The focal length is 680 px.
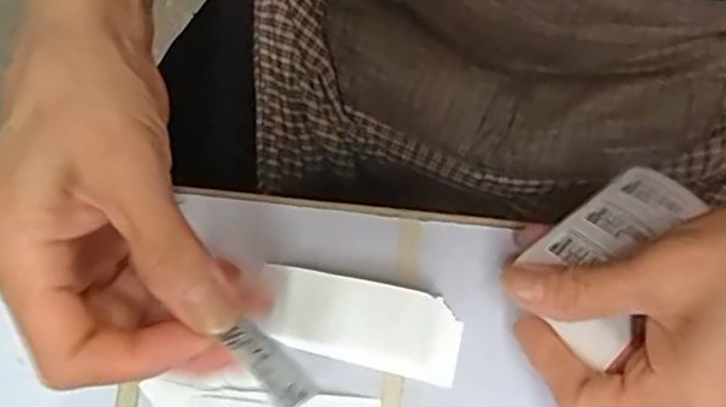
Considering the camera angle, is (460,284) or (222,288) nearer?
(222,288)

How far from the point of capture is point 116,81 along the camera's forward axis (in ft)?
0.681

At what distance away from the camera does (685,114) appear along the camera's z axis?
1.295ft

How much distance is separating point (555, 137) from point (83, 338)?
28.6 centimetres

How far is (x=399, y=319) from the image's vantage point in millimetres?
293

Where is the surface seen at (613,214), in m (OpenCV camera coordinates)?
(0.106, 0.005, 0.290)

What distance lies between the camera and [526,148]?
400mm

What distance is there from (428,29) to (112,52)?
0.229 meters

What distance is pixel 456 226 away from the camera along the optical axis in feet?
1.068

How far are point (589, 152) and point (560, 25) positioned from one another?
0.253ft

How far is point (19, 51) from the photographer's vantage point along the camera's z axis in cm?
20.6

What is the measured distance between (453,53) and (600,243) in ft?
0.551

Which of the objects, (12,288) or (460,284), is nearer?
(12,288)

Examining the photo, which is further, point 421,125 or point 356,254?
point 421,125

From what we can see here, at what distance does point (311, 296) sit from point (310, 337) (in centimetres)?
1.8

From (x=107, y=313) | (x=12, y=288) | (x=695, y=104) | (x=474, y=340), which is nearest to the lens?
(x=12, y=288)

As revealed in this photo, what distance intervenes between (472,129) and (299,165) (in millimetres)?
109

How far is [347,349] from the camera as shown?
0.290m

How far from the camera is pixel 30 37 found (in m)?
0.207

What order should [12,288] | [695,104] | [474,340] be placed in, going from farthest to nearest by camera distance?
[695,104] > [474,340] > [12,288]

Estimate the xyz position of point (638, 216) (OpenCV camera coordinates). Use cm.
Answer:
(11.8, 0.5, 29.3)

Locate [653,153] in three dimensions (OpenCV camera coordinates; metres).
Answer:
(0.165, -0.028, 0.392)

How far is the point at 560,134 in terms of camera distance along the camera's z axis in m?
0.392
